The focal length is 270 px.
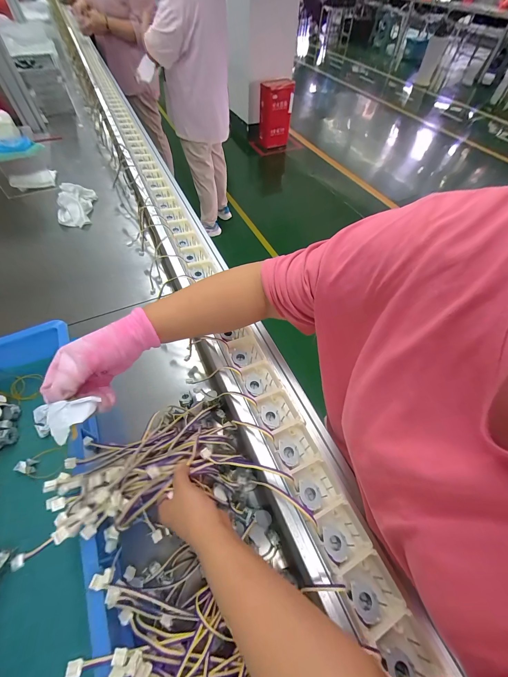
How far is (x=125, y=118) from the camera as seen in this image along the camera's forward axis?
3.012 ft

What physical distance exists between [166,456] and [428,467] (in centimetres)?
31.5

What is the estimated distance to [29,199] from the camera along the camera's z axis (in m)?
0.92

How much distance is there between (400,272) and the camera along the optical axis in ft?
0.69

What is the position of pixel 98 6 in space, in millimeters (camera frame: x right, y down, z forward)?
(-790, -1693, 1353)

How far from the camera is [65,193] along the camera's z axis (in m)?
0.83

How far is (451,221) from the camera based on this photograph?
7.38 inches

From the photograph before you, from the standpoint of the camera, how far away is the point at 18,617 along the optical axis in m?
0.35

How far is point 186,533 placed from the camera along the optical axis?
0.29 m

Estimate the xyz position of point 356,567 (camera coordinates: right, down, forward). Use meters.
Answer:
(0.107, 0.238, 0.277)

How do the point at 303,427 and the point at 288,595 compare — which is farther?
the point at 303,427

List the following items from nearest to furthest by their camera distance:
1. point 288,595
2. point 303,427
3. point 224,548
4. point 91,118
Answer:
point 288,595
point 224,548
point 303,427
point 91,118

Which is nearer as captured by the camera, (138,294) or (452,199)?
(452,199)

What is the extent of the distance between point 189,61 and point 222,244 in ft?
3.31

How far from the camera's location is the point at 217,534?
0.922 feet

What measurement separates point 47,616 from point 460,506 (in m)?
0.54

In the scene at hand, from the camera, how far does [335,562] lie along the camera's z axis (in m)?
0.28

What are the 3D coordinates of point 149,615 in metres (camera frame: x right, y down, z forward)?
(-0.124, 0.329, 0.316)

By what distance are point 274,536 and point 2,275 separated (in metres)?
1.51

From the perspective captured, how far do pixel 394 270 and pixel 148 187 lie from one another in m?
0.69

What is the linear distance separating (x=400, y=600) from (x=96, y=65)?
2434 millimetres

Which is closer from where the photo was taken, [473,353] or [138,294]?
[473,353]

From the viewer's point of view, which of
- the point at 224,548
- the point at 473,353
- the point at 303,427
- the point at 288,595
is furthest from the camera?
the point at 303,427
